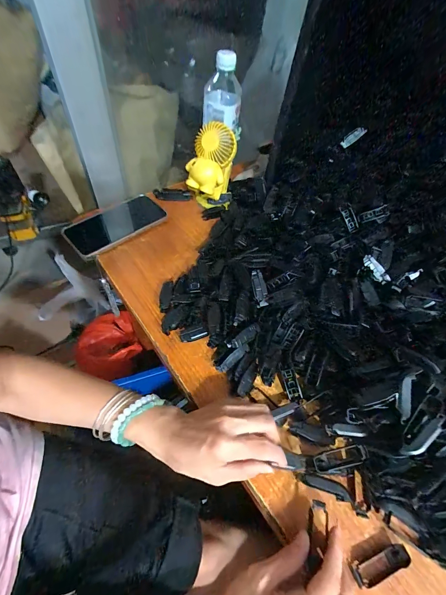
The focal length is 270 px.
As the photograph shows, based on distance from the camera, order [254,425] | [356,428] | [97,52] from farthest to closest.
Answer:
[97,52]
[356,428]
[254,425]

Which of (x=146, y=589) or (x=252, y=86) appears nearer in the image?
(x=146, y=589)

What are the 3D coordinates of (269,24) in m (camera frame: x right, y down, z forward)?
(0.136, -0.793, 0.790)

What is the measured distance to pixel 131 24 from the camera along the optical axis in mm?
402

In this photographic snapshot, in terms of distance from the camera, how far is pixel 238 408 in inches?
11.12

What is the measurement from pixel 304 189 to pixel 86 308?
2.858ft

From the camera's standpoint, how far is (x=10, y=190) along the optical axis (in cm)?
108.8

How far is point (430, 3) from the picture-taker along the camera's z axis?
1.158ft

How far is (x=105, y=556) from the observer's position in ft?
1.14

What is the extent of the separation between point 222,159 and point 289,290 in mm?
255

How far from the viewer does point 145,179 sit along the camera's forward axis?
2.805 feet

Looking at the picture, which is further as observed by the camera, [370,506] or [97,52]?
[97,52]

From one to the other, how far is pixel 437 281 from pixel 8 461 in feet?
1.99

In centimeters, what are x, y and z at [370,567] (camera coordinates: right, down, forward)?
(13.7, 25.0, 25.6)

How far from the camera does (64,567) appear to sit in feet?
1.07

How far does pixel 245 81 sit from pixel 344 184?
73.9 centimetres

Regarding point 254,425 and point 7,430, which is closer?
point 254,425

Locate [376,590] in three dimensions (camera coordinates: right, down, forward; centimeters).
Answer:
(13.8, 26.4, 24.9)

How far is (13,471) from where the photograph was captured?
1.099ft

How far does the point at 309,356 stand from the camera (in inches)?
13.48

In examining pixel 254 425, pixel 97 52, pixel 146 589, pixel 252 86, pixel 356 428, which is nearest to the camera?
pixel 254 425

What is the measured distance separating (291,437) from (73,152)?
2.263 feet

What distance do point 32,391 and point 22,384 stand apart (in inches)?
0.49
